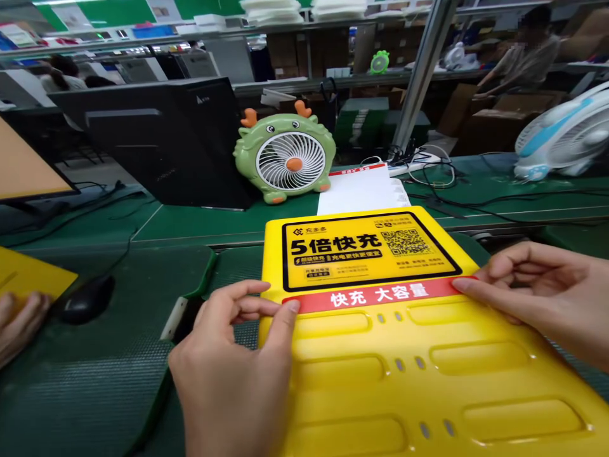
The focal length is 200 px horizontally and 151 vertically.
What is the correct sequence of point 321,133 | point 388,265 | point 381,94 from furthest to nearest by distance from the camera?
1. point 381,94
2. point 321,133
3. point 388,265

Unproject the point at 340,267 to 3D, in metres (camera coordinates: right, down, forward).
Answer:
(0.040, 0.056, 0.223)

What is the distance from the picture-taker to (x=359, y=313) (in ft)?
0.592

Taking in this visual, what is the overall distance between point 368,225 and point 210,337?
22.3cm

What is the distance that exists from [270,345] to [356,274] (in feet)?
0.375

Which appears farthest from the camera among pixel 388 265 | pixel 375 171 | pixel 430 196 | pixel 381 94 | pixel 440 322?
pixel 381 94

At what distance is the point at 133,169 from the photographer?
52.6 centimetres

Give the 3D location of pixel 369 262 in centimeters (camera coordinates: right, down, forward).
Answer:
(7.2, 5.0, 22.3)

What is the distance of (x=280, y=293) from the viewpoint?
0.205 meters

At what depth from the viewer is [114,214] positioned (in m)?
0.610

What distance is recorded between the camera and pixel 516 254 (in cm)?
16.2

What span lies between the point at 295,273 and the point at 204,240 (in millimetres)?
368

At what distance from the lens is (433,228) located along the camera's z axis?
0.837ft

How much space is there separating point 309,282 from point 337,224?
0.110 m

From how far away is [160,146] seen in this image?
18.14 inches

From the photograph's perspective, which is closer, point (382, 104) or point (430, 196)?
point (430, 196)

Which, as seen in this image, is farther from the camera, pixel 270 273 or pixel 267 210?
pixel 267 210

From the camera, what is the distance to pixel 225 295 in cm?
14.9

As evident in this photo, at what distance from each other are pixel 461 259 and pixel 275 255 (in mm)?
207

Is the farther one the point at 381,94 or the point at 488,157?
the point at 381,94

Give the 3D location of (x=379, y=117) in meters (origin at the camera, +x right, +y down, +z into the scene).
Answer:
(0.657, -1.293, 1.755)

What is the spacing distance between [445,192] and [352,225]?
0.473 meters

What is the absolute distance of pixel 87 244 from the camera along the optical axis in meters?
0.508
